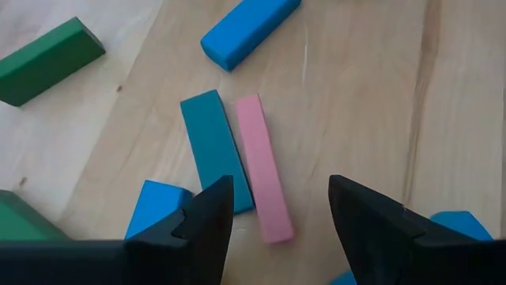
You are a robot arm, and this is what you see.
In the wrist camera's image, what's the vertical gap between the teal bar near (215, 150) and the gripper's pointing direction (meters)?
0.004 m up

Relative to the gripper, how far over to the left or right is the pink bar near (262, 168) (meters)?
0.006 m left

Does the teal bar near (215, 150) lie on the left-hand or right-hand side of the gripper?
left

From the tips of the fingers, how far forward along the approach axis is the teal bar near (215, 150) (meters)?
around 0.036 m

